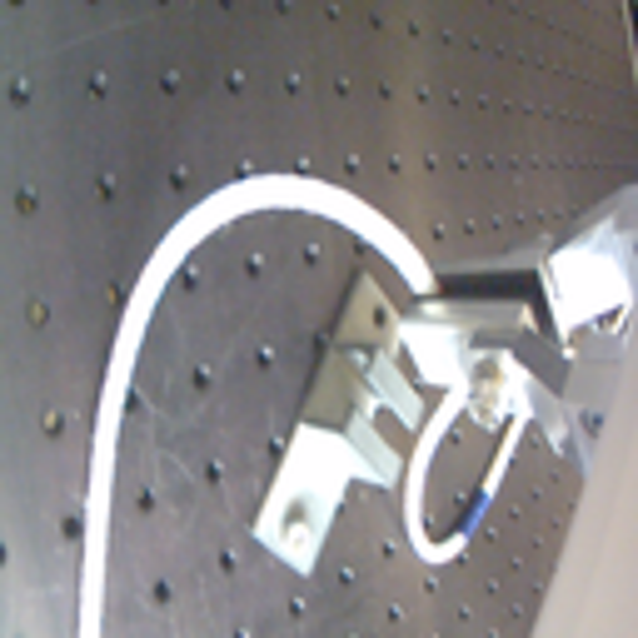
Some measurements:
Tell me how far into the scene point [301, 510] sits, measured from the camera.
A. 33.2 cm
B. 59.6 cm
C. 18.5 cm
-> C. 18.5 cm
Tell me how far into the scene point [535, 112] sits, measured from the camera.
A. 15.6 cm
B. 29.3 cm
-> B. 29.3 cm
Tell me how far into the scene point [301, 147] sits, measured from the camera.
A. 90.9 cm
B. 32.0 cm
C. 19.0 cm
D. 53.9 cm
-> C. 19.0 cm
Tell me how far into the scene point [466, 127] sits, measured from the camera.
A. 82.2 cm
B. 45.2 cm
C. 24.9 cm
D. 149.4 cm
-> C. 24.9 cm
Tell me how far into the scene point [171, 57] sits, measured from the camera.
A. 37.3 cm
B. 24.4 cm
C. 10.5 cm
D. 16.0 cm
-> D. 16.0 cm
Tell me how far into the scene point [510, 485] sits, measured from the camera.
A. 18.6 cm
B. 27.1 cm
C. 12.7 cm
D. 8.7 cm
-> B. 27.1 cm
